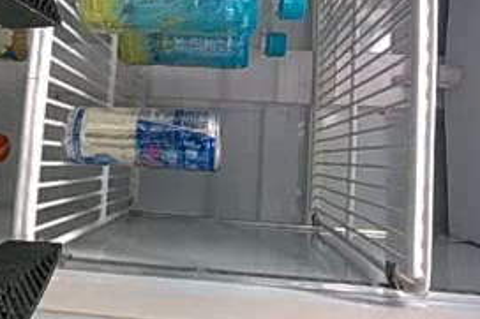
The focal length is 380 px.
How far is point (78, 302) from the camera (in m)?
0.238
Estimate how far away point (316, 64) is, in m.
0.595
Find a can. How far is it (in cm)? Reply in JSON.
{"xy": [147, 138], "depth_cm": 32.4}
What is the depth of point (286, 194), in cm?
60.8
